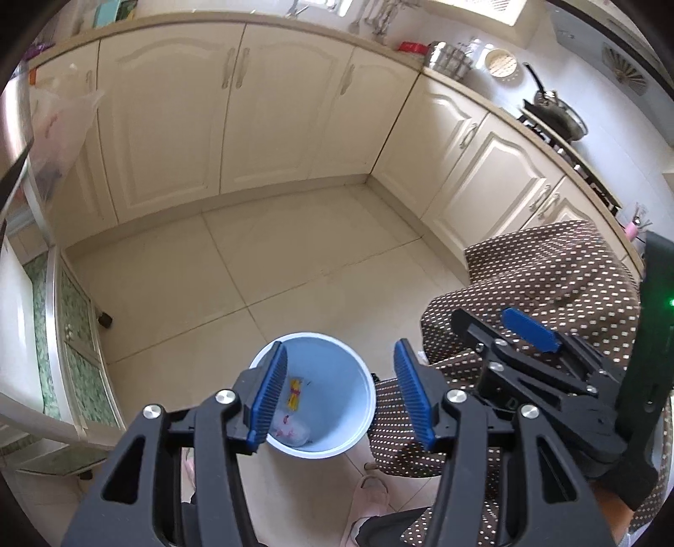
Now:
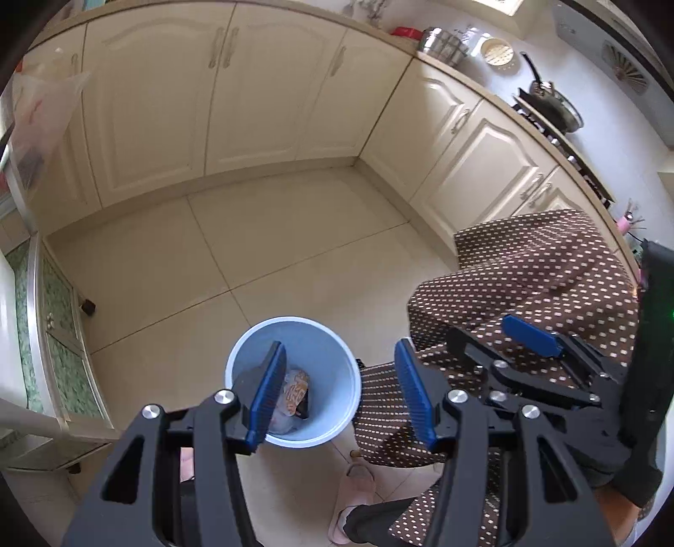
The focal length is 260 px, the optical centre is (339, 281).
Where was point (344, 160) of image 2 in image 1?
[356, 177]
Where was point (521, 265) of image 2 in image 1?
[528, 278]
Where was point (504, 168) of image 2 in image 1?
[512, 181]
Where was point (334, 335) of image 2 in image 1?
[350, 350]
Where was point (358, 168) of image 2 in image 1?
[370, 186]
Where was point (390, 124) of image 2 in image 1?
[400, 141]
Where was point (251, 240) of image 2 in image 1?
[266, 258]
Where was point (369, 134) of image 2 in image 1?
[380, 151]
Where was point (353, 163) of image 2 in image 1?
[365, 180]
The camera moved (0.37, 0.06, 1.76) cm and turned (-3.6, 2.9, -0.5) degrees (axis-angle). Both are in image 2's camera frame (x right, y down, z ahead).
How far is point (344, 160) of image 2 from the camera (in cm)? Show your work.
Match in image 1: (356, 177)
Lens distortion: too large to triangulate
Depth ≈ 132.0 cm
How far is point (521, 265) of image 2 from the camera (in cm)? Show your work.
Match in image 1: (528, 278)
Lens distortion: too large to triangulate
Depth ≈ 28.2 cm
